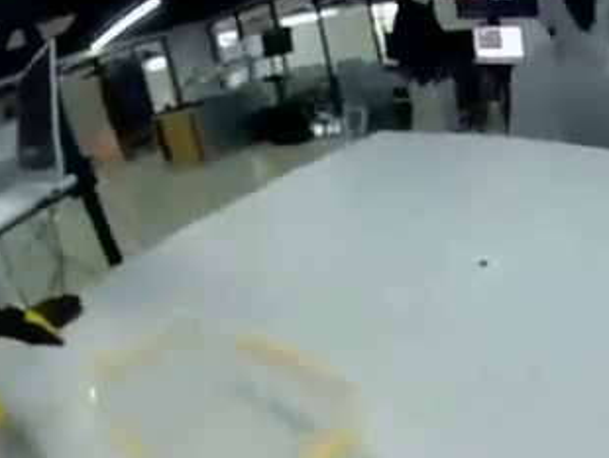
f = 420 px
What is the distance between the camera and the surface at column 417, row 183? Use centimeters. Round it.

The depth is 71 centimeters.

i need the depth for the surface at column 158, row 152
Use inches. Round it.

The depth is 189 inches.

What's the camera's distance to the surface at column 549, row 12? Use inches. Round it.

Estimated at 77 inches.

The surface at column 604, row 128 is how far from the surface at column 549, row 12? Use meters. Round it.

It's about 1.18 meters.

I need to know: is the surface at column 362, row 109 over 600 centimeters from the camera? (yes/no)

No.

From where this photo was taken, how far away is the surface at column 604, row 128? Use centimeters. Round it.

Looks like 128 centimeters.

